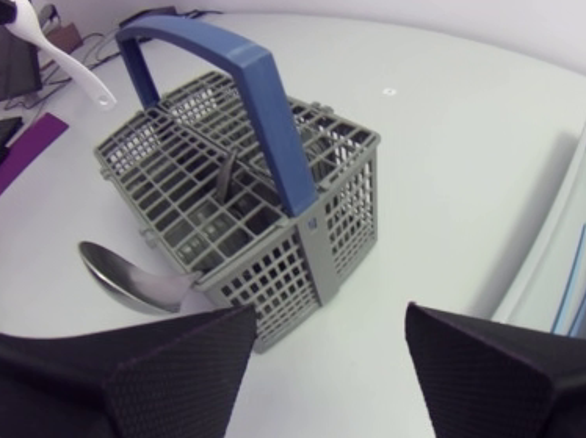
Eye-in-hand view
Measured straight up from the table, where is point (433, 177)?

0.0 cm

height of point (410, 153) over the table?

0.0 cm

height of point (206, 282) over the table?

11.9 cm

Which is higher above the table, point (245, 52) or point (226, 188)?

Point (245, 52)

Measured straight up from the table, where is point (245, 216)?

11.9 cm

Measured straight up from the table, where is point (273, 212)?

12.1 cm

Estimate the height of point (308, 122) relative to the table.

12.0 cm

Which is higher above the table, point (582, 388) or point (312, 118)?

Point (582, 388)

